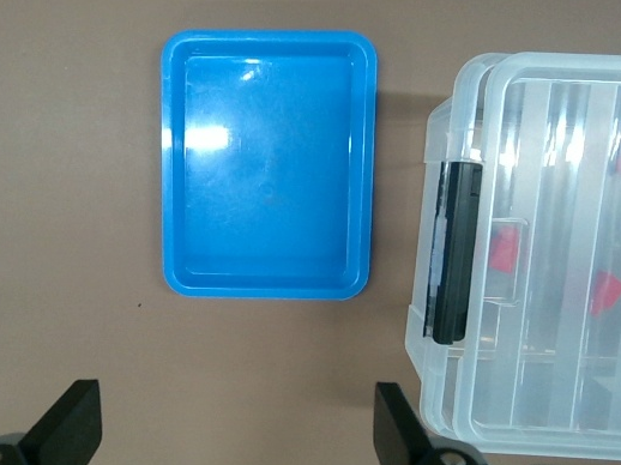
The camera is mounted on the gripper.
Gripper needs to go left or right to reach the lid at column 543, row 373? right
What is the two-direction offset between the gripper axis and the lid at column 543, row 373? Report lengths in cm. right by 30.1, then down by 11.1
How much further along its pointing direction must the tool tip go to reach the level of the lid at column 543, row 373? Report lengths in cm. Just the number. 31.1
